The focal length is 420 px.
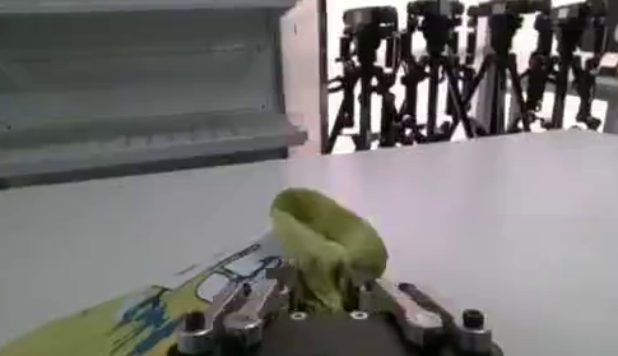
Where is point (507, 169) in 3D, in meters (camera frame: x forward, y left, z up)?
(0.621, -0.289, 0.013)

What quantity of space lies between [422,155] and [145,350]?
1.773ft

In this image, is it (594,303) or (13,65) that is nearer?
(594,303)

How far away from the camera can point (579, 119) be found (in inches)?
58.88

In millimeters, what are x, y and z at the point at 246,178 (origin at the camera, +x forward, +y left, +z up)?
(609, 91, 0)

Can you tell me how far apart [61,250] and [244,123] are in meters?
0.880

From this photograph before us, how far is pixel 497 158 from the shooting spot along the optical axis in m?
0.670

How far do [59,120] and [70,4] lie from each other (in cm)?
49.8

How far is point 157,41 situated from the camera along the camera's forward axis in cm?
129.8

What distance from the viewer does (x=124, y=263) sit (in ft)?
1.260

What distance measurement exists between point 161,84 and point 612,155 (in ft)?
3.918

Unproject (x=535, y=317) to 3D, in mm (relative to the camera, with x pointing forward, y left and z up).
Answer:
(304, -161, -99)

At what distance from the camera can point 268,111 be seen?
1427mm

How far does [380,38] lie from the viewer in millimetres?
1280

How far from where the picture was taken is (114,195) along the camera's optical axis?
1.815ft

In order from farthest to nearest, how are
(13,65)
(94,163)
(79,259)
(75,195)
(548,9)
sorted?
(548,9), (13,65), (94,163), (75,195), (79,259)

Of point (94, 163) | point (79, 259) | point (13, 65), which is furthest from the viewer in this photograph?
point (13, 65)

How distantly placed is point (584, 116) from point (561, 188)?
1156 mm

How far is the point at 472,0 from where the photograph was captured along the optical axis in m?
1.856

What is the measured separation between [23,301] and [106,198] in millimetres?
228

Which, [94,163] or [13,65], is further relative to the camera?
[13,65]

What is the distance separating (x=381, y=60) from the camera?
4.408 feet
